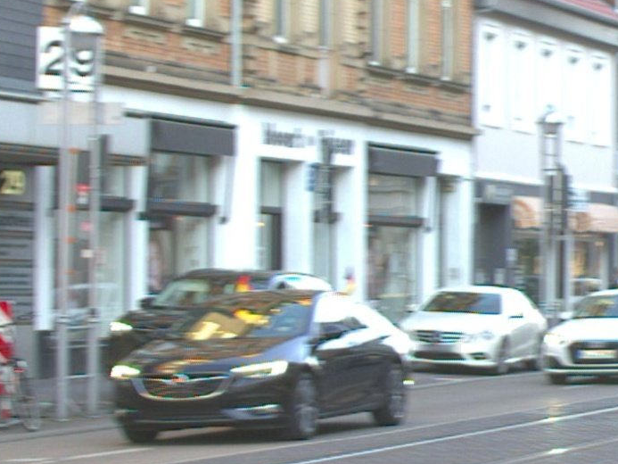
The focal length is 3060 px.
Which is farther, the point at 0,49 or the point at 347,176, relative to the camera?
the point at 347,176

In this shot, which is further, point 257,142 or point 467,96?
point 467,96

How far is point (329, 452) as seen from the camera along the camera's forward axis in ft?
83.3

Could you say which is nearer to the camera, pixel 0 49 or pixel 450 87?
pixel 0 49

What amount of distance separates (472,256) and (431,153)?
4.94 metres

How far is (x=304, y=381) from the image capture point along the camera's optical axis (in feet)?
94.9

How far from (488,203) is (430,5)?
5.42 metres

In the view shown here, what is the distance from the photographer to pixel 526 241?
64.6m

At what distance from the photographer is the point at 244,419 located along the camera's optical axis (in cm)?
2894

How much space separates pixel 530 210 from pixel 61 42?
79.9 feet

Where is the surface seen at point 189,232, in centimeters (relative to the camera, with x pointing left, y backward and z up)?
(185, -4771, -1)

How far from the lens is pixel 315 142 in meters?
50.9

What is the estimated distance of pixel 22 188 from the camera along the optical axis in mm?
40639

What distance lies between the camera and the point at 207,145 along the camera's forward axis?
46.5 m

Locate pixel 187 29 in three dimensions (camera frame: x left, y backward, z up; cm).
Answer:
(182, -4624, 302)

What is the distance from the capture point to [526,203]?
2540 inches

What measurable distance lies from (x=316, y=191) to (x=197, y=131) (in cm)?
618

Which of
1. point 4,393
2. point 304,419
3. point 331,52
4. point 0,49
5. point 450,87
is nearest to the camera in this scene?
point 304,419

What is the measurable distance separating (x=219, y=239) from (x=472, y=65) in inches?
529

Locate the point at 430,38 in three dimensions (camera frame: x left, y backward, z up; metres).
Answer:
(-2.29, -57.53, 3.61)

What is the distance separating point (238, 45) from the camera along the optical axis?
4816cm

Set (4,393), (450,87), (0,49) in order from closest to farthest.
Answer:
(4,393)
(0,49)
(450,87)

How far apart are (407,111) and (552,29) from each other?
1162 cm
